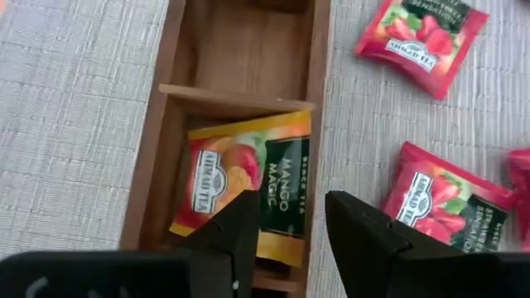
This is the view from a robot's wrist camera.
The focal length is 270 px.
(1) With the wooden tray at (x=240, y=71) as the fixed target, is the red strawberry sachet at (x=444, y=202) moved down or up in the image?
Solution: up
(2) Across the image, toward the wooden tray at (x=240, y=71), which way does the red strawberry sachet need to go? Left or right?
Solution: left
